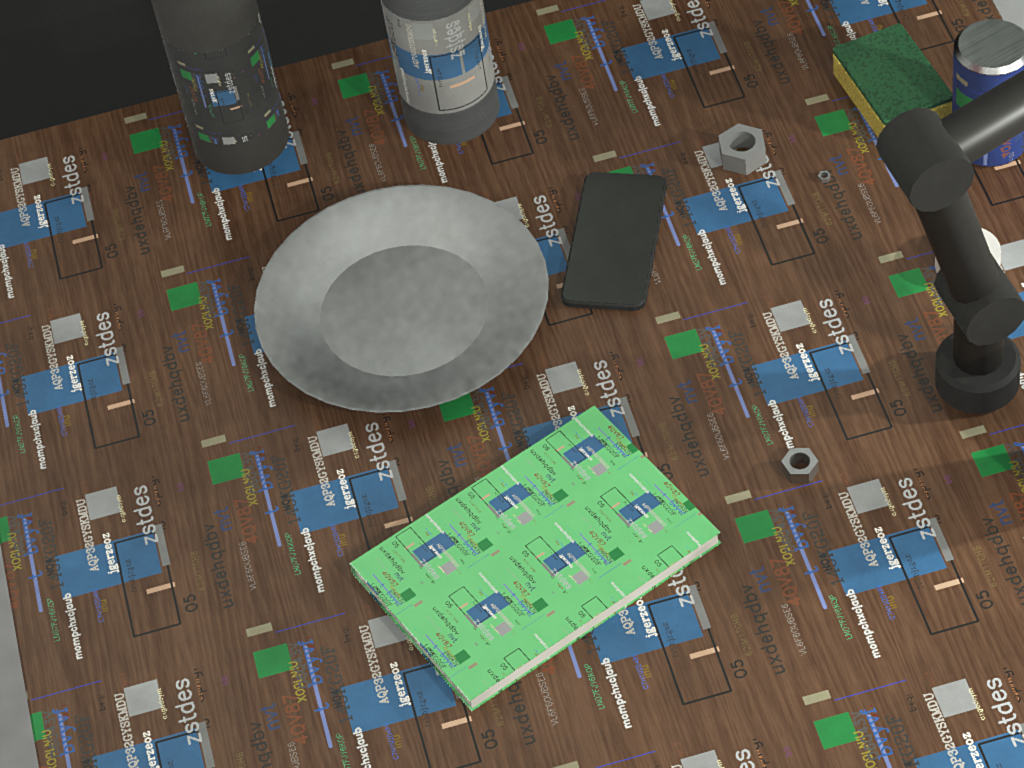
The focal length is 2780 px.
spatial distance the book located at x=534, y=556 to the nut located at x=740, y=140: 0.48m
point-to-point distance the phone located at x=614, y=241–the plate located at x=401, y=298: 0.19m
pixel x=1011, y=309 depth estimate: 2.17m
